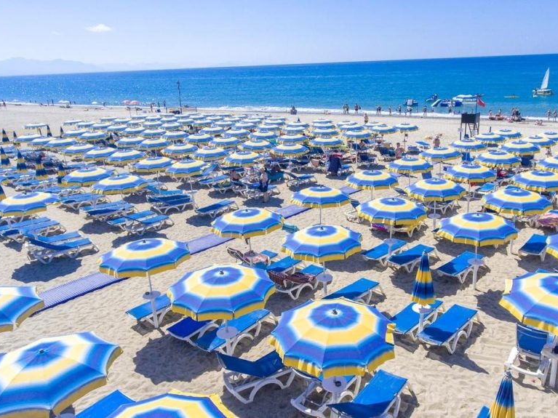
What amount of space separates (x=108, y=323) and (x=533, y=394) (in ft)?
27.1

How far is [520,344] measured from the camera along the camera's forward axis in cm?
706

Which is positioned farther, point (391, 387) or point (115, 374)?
point (115, 374)

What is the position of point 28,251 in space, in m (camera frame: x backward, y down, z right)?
(-13.42, 1.28, -7.60)

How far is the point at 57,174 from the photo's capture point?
22.8m

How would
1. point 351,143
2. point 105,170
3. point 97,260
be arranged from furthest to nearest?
1. point 351,143
2. point 105,170
3. point 97,260

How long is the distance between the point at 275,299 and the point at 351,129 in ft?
55.0

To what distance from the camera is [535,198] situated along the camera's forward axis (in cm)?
1037

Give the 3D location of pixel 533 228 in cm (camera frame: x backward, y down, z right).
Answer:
(-1328, 64, 826)

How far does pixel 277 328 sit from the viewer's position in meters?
6.09

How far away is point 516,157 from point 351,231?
438 inches

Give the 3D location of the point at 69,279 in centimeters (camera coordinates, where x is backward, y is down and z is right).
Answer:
(-1158, 186, -550)

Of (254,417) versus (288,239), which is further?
(288,239)

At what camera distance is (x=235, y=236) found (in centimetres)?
1003

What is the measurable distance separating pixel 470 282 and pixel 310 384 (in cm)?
555

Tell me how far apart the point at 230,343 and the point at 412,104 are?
59935 millimetres

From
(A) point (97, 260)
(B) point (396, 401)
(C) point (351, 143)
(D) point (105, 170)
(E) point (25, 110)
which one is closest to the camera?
(B) point (396, 401)

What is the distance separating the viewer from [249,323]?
833 cm

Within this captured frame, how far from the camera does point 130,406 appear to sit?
4909mm

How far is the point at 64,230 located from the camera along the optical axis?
1522cm

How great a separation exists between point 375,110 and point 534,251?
47736 mm

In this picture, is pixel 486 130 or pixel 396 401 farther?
pixel 486 130

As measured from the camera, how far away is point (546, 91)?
228ft
